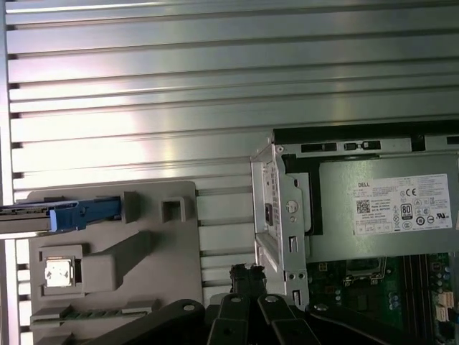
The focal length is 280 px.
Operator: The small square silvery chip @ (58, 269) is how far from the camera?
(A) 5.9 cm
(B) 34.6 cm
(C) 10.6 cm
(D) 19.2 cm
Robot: (B) 34.6 cm
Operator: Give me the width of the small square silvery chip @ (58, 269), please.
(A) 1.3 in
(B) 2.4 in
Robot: (A) 1.3 in
